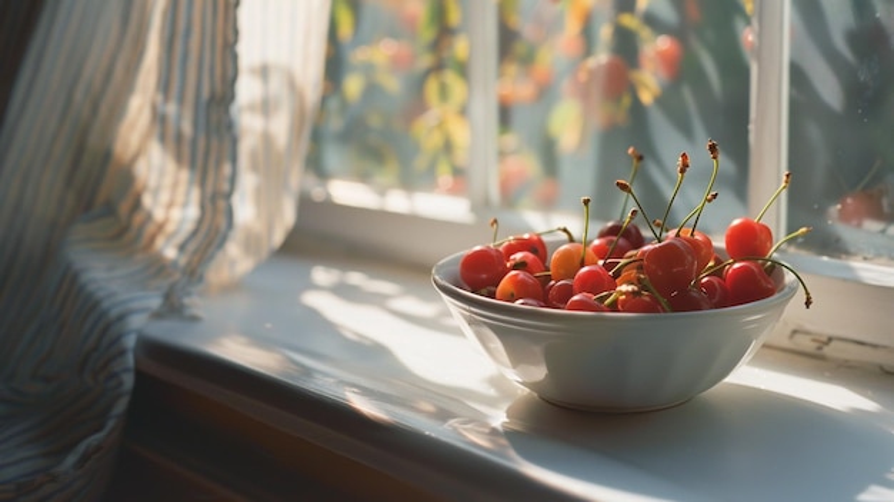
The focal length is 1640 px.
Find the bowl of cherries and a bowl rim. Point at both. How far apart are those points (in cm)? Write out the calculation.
Bowl of cherries: at (623, 305), depth ≈ 74.9 cm
Bowl rim: at (560, 313), depth ≈ 73.6 cm
Gap in the image plane ≈ 3.0 cm
Depth gap = 74.9 - 73.6 = 1.3 cm
Total distance = √(gap in the image plane² + depth gap²) = √(3.0² + 1.3²) = 3.3 cm
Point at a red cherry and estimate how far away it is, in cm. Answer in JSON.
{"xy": [670, 266], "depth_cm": 74.1}
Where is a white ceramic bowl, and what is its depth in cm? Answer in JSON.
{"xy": [611, 345], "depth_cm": 73.9}
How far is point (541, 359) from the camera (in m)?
0.76
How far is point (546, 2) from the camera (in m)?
1.02
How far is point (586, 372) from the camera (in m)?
0.75
